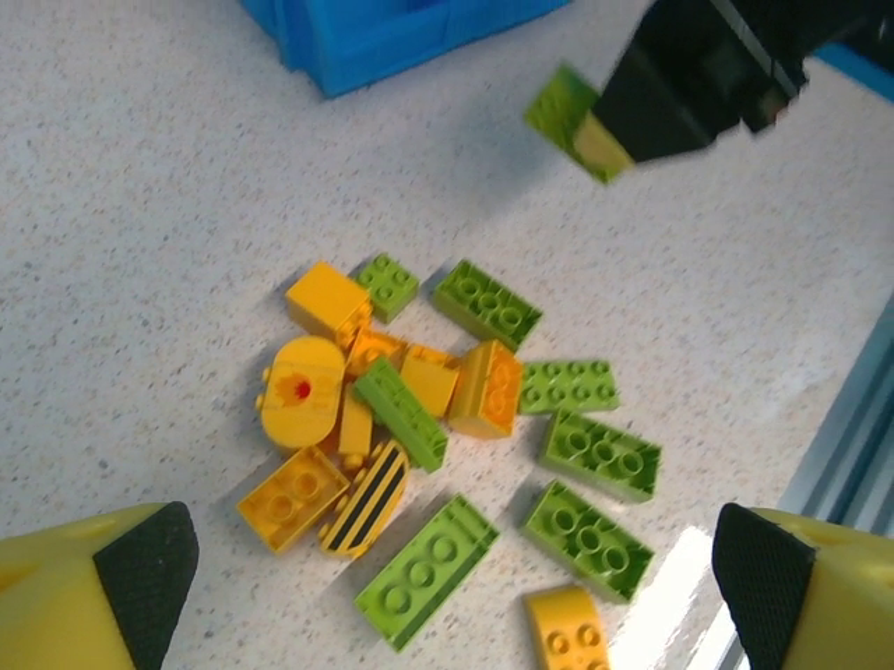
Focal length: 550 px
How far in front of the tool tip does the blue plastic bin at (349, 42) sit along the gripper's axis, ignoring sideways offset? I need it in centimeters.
~36.9 centimeters
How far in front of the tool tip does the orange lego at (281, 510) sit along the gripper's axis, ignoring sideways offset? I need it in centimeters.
~13.2 centimeters
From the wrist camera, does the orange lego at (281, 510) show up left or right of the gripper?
Left
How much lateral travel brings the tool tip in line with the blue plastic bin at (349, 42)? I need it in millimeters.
77 millimeters left
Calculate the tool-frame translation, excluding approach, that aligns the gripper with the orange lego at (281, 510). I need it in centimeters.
8.6 centimeters left / 12.8 centimeters down
